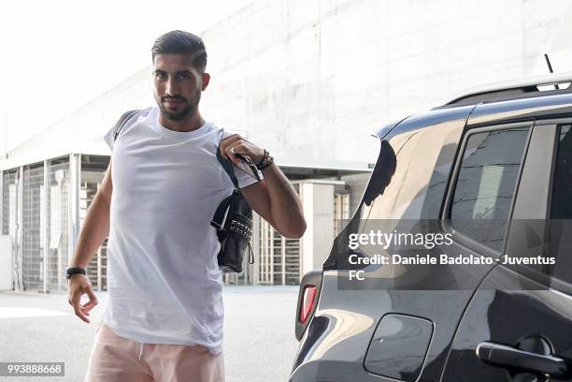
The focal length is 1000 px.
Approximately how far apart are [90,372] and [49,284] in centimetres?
1795

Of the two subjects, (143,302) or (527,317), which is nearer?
(527,317)

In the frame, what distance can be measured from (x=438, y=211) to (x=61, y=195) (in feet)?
59.7

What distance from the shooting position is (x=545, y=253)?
7.57 feet

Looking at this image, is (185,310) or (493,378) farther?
(185,310)

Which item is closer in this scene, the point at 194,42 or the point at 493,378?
the point at 493,378

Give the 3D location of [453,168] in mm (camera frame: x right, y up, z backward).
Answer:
(441, 60, -2621)

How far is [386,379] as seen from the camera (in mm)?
2576

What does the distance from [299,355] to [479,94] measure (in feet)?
2.97

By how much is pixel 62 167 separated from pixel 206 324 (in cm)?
1798

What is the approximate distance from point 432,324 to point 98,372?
999 mm

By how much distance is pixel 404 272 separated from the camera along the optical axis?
2602 mm

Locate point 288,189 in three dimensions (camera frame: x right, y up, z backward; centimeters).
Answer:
(1, 0, -284)

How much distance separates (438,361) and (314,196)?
67.3ft

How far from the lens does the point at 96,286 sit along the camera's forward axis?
2131 centimetres

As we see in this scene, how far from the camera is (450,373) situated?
2393 mm

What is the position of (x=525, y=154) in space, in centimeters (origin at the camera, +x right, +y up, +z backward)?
(58, 9, -243)

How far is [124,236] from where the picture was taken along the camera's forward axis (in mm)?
2879

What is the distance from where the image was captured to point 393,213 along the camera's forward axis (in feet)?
8.85

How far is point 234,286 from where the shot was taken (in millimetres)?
23047

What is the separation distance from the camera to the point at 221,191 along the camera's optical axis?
292 centimetres
